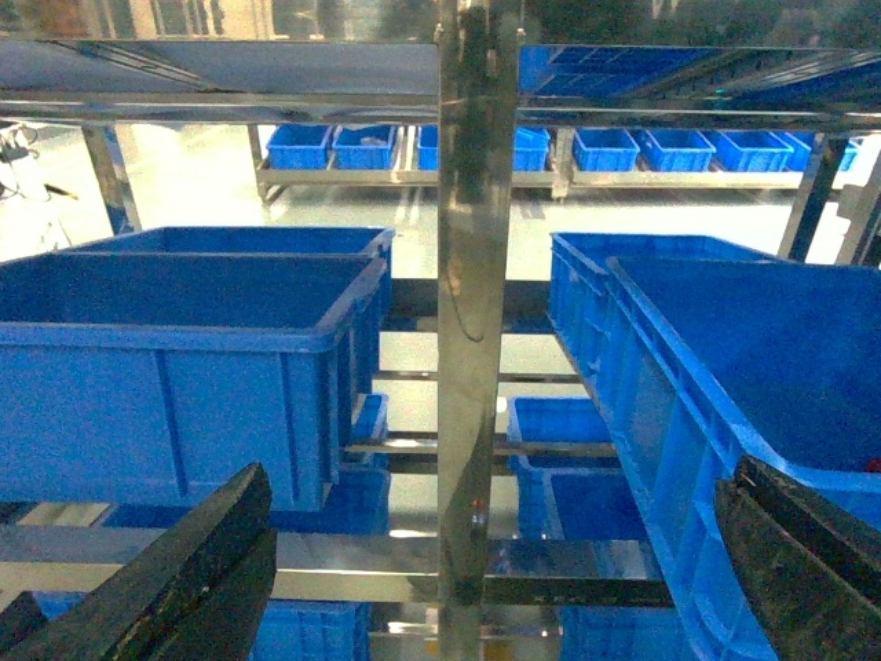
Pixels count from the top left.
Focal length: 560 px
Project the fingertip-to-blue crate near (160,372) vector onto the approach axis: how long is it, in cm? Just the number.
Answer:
30
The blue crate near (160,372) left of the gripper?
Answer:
yes
